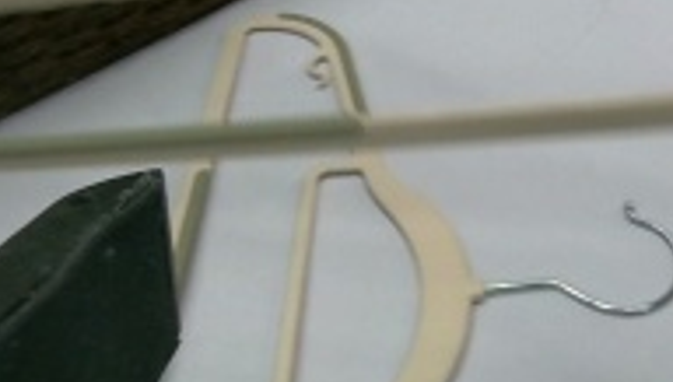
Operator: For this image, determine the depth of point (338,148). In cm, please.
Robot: Its depth is about 34.6 centimeters.
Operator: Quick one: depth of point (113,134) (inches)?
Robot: About 14.9 inches.
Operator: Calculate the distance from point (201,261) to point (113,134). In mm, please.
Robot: Around 92 millimeters, point to point.
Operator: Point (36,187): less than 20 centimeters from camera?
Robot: nope
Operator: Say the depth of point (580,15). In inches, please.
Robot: I'd estimate 15.6 inches.
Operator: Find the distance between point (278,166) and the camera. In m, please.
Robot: I'd say 0.357 meters.
